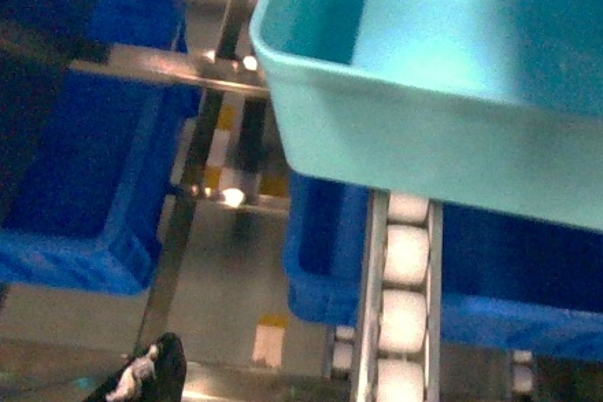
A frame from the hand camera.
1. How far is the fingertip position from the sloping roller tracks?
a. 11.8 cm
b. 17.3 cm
b.
